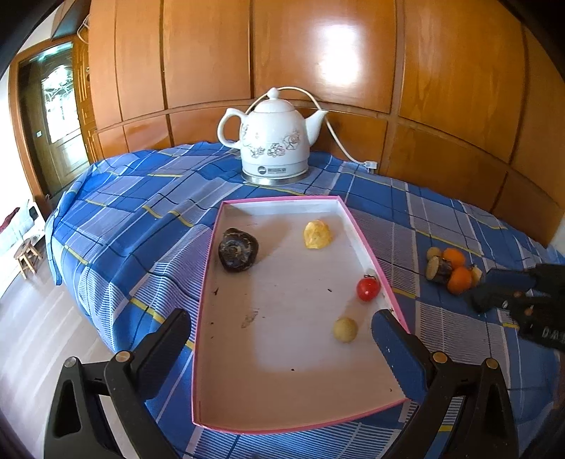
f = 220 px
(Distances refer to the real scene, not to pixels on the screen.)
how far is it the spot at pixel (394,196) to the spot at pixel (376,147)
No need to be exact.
16 cm
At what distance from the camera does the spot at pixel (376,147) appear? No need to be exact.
49 cm
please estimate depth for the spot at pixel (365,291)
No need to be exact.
21 cm
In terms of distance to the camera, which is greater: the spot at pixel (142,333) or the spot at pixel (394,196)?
The spot at pixel (394,196)
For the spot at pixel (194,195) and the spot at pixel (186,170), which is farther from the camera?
The spot at pixel (186,170)
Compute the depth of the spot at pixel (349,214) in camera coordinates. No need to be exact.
30 cm
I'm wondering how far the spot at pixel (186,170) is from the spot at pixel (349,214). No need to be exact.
45 cm
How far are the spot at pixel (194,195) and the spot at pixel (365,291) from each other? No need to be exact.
34 cm
